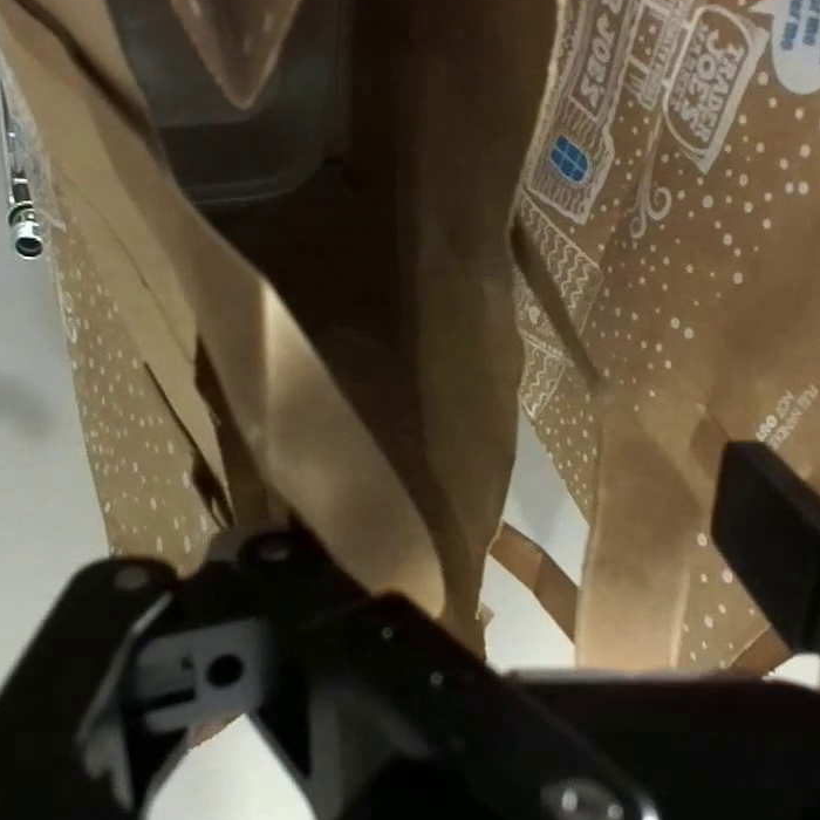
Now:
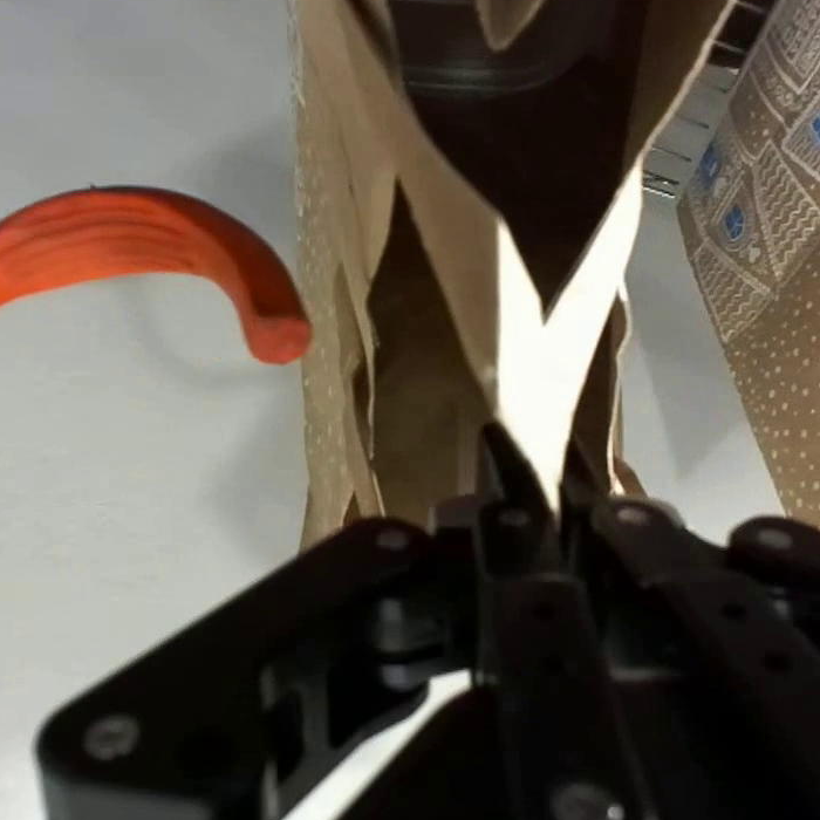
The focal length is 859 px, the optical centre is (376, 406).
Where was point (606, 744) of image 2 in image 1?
on the gripper
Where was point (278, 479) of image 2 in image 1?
hidden
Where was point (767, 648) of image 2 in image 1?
on the gripper
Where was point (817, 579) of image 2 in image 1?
on the gripper
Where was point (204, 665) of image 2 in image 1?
on the gripper
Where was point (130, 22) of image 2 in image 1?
out of view
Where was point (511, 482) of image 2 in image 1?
on the gripper
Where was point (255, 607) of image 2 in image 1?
on the gripper
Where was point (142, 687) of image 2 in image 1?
on the gripper
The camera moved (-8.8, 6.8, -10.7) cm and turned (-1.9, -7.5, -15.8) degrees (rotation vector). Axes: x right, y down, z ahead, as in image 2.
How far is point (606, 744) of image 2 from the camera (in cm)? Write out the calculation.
Same point in image 1: it moves with the camera, so can't triangulate
Depth ~ 7.7 cm
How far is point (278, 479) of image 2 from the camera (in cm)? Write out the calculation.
Same point in image 1: hidden, so can't triangulate
Depth ~ 54.8 cm
